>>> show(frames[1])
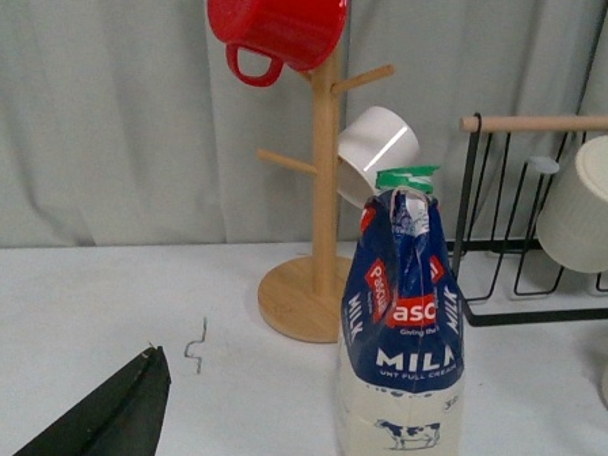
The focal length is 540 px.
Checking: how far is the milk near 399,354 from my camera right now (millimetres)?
Around 270 millimeters

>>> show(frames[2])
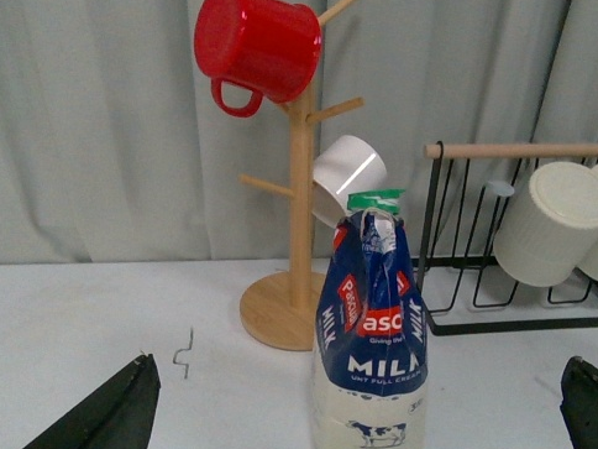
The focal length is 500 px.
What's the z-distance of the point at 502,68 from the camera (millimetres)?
Around 490 millimeters

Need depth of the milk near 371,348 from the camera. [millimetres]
Around 265 millimeters

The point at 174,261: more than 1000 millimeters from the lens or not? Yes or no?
No

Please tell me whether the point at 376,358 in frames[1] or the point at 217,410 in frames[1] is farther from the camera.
The point at 217,410 in frames[1]

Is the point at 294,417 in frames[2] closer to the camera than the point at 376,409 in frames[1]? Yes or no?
No

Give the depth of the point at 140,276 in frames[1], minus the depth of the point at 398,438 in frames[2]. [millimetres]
264 millimeters

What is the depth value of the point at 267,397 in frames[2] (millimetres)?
Around 416 millimeters

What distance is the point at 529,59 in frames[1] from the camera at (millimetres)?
Around 493 millimeters

